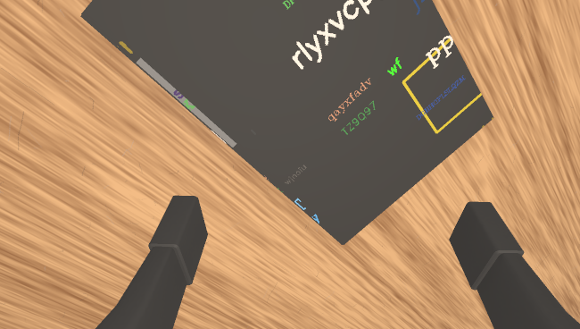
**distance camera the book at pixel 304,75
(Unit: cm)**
around 15.2 cm

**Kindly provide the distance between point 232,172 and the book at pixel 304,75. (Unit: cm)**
around 7.4 cm

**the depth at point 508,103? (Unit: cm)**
around 20.2 cm

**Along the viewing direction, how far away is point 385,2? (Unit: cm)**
around 14.5 cm

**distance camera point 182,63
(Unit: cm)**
around 14.2 cm

